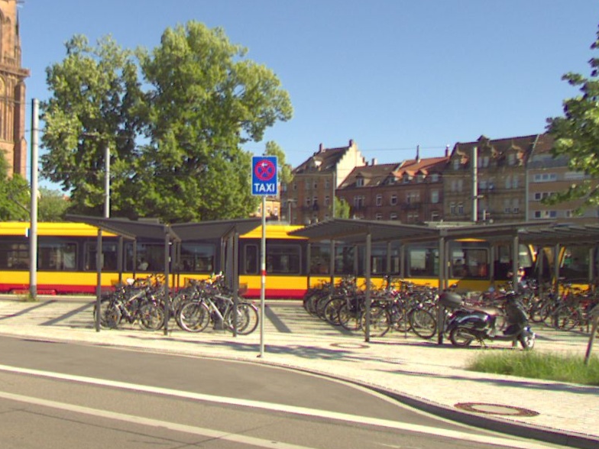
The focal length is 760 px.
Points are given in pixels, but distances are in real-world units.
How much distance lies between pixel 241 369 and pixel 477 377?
3.36 meters

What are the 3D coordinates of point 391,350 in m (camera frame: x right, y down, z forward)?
(1.71, 2.41, 15.72)

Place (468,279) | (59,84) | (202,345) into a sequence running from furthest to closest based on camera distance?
(59,84), (468,279), (202,345)

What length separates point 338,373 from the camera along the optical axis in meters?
11.0

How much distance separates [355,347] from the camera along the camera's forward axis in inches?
632

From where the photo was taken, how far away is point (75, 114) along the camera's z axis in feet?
200

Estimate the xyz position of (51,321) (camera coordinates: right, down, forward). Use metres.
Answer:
(-6.72, 2.59, 19.99)

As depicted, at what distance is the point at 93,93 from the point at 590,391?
5689 cm

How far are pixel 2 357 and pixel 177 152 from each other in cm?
4790

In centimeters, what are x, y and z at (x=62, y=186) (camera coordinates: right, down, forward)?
(-1949, -312, 6089)

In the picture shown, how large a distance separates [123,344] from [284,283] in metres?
19.1

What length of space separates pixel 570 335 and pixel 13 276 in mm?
21672

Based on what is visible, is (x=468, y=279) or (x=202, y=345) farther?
(x=468, y=279)

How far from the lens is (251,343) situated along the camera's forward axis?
16.0 metres

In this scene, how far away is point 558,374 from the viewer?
487 inches

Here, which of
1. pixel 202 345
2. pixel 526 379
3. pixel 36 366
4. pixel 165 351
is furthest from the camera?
pixel 202 345

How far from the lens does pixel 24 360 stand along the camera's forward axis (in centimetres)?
1140

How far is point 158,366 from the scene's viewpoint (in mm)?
11036

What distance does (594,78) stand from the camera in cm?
1297

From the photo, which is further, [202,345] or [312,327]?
[312,327]

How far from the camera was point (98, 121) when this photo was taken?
198 ft

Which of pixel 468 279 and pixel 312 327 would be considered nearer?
pixel 312 327

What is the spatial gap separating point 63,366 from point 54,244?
2203 centimetres
